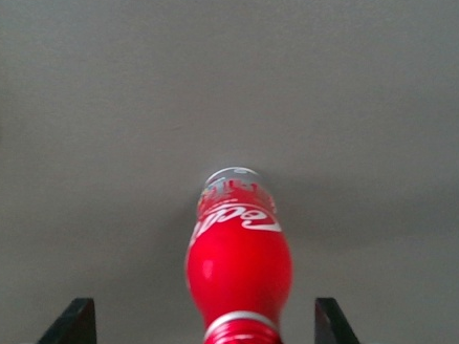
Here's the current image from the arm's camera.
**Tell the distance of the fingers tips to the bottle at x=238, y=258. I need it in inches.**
about 0.9 inches

